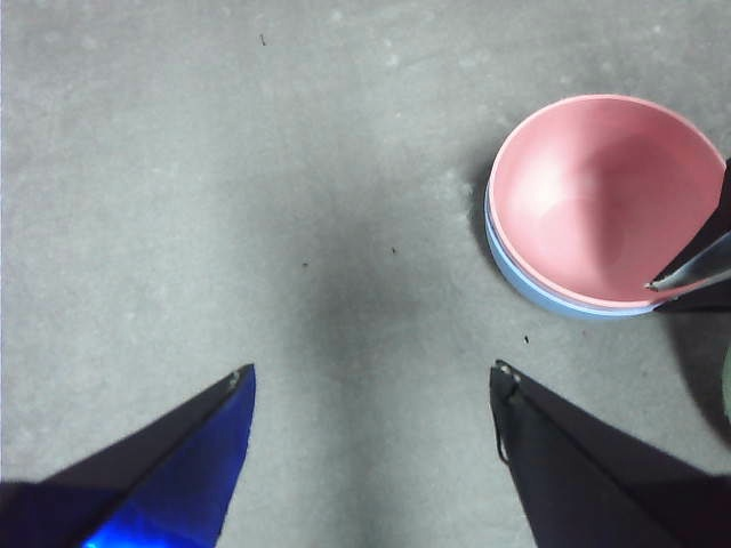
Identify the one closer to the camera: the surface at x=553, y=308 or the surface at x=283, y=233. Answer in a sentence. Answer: From the camera's viewpoint, the closer of the surface at x=553, y=308 and the surface at x=283, y=233 is the surface at x=553, y=308.
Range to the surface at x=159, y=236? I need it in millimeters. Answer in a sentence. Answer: Along the camera's viewing axis, the surface at x=159, y=236 is 447 mm out.
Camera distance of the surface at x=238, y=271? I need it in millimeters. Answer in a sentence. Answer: In this image, the depth of the surface at x=238, y=271 is roughly 430 mm.
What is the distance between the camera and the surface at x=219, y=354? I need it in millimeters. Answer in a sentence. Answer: The range from the camera to the surface at x=219, y=354 is 404 mm.
